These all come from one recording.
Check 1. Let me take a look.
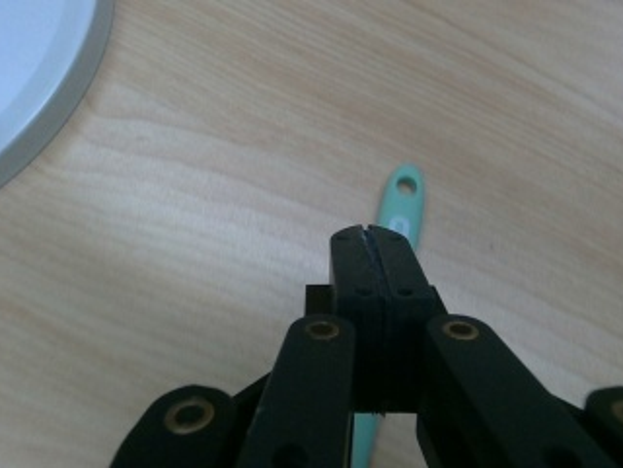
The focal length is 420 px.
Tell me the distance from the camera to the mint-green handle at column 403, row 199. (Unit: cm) 15.1
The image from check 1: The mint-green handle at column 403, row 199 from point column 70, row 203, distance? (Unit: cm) 11.9
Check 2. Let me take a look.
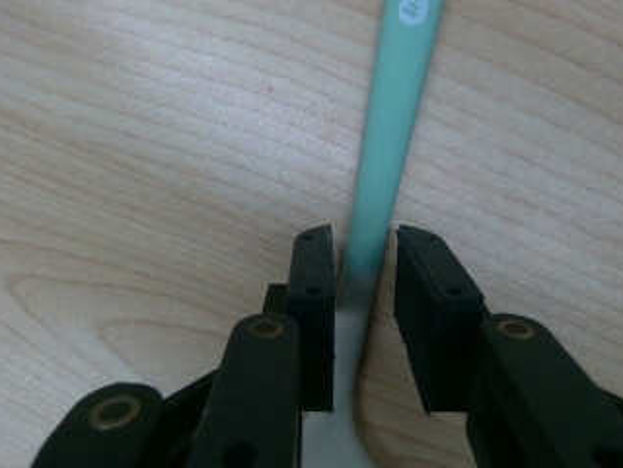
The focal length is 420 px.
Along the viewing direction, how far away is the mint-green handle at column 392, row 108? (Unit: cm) 10.7
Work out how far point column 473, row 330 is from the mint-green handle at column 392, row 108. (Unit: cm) 6.0
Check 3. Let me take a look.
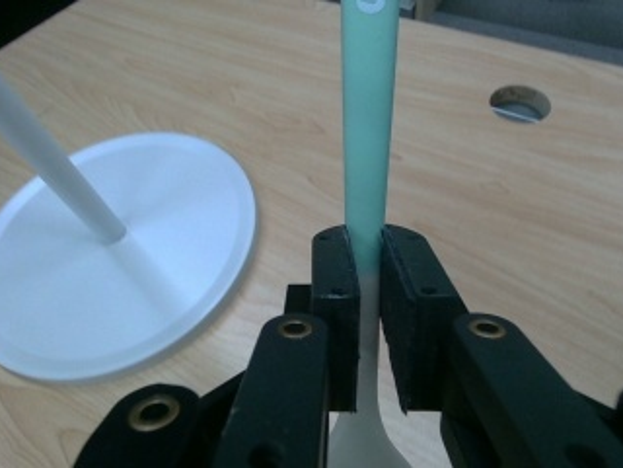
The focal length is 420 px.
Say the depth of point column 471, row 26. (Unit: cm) 140.5
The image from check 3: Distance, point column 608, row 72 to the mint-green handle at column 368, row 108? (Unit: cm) 39.0
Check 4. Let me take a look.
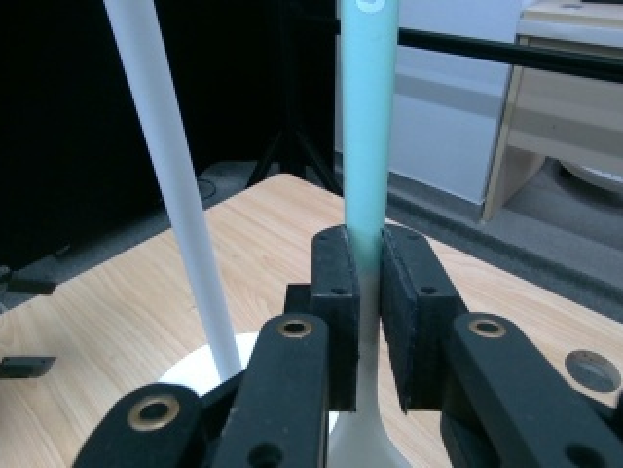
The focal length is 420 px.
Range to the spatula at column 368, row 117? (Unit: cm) 8.4
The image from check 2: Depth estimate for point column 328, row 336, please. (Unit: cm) 7.3
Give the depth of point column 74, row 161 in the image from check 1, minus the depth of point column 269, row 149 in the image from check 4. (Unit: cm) -147.4
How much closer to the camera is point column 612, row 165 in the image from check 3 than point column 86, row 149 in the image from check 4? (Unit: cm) 115.6
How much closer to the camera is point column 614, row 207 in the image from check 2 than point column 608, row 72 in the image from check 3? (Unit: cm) 24.9
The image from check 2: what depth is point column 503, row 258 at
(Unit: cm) 11.2
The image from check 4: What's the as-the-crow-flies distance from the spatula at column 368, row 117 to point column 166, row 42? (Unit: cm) 164.1
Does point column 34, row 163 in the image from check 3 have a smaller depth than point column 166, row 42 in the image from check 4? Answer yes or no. yes
